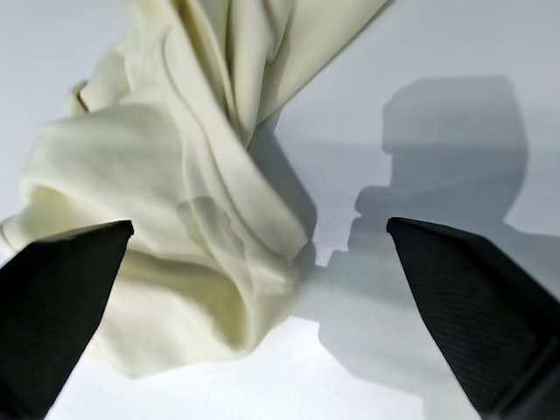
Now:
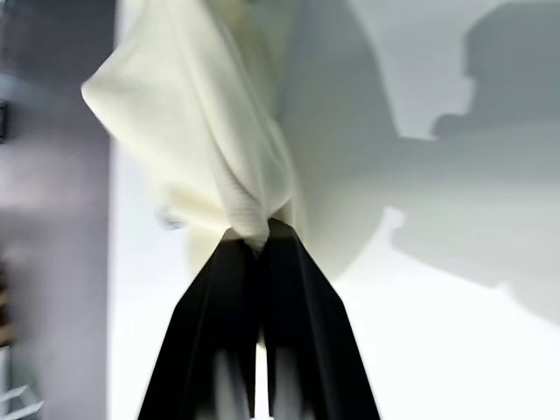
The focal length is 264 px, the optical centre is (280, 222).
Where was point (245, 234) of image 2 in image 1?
moved
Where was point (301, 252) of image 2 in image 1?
on the gripper
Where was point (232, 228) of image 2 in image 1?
moved
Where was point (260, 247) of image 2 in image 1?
moved
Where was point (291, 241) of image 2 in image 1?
on the gripper
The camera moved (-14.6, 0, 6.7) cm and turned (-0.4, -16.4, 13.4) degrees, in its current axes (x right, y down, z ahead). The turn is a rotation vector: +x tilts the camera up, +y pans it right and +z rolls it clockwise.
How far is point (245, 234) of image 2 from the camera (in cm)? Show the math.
In image 1: it moved, so can't triangulate
Estimated depth ~ 7.2 cm
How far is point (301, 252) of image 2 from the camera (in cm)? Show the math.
In image 1: it moves with the camera, so can't triangulate
Estimated depth ~ 6.8 cm
